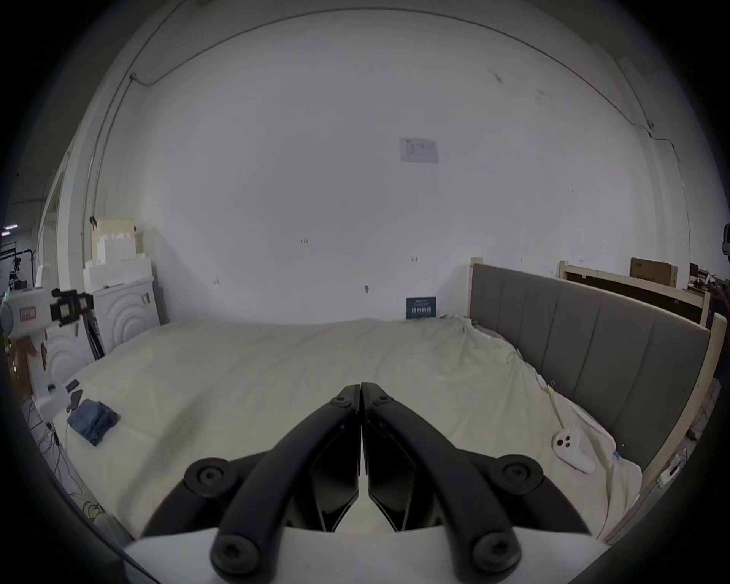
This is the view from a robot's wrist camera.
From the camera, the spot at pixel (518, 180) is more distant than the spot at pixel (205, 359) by 34.3 cm.
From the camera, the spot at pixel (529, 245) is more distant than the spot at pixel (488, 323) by 25.6 cm.
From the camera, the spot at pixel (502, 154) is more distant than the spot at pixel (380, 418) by 94.1 cm.
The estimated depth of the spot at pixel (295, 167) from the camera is 106.2 cm.
